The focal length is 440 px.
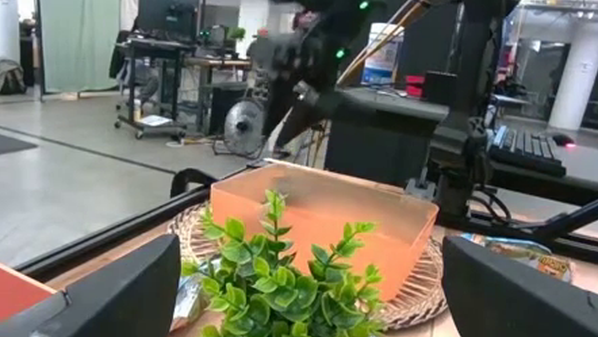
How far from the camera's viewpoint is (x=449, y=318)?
0.459 m

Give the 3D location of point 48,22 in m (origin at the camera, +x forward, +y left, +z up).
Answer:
(3.672, 2.180, 1.270)

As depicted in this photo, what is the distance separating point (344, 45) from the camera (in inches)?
20.40

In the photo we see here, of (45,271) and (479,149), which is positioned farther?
(479,149)

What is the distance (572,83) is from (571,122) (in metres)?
0.379

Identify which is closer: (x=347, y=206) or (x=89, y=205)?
(x=347, y=206)

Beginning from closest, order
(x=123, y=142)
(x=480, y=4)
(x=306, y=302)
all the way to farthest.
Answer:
(x=306, y=302), (x=480, y=4), (x=123, y=142)

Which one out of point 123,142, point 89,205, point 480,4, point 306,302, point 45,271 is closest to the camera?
point 306,302

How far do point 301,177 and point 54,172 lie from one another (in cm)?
264.8

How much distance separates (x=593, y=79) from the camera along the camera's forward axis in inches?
171.47

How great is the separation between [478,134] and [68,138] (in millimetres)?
3524

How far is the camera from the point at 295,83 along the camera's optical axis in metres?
0.537

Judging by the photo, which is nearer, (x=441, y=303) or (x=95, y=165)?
(x=441, y=303)

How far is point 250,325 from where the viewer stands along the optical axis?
0.222 meters

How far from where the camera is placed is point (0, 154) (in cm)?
296.4

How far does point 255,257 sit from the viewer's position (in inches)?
9.18

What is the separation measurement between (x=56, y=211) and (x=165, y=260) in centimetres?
256.1

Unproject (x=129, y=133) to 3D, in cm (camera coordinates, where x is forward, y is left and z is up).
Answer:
(380.3, 150.9, 31.2)

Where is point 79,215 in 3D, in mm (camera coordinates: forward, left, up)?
(2272, 1182, -254)

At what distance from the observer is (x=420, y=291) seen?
504mm

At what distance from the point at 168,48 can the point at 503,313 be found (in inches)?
163.32

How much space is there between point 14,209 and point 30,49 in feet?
10.163

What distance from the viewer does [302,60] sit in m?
0.517
